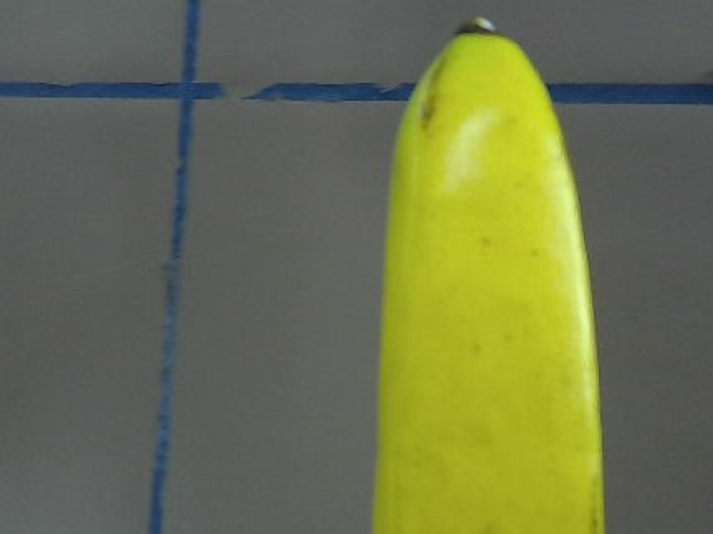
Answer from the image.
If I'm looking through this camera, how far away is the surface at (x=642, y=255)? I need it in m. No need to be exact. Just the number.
0.37

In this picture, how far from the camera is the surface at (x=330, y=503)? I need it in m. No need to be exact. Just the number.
0.44

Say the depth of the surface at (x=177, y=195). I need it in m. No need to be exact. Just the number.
0.48

